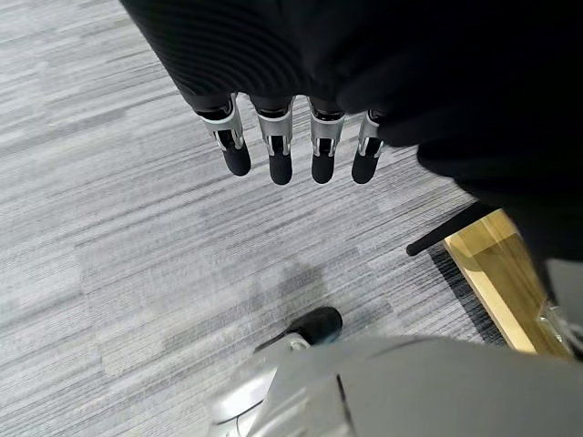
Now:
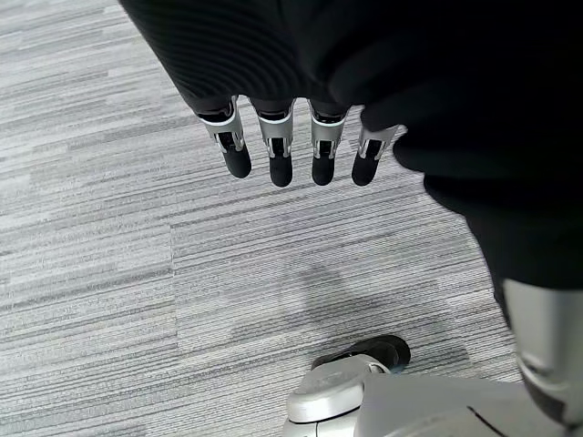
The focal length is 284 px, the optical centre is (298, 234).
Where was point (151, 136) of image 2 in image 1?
[35, 151]
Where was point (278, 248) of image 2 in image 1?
[201, 246]
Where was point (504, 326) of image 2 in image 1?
[418, 276]
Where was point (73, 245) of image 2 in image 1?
out of view
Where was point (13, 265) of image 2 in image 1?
out of view
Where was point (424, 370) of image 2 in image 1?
[359, 332]
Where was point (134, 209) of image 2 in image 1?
[27, 236]
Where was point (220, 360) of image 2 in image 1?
[156, 376]
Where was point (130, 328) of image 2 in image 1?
[47, 366]
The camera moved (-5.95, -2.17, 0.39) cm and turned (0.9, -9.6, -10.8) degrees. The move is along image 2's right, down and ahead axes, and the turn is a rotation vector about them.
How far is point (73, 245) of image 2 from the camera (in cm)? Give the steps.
In image 1: out of view, so can't triangulate
Estimated depth: about 60.3 cm
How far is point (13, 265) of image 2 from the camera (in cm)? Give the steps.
In image 1: out of view, so can't triangulate
Estimated depth: about 59.1 cm
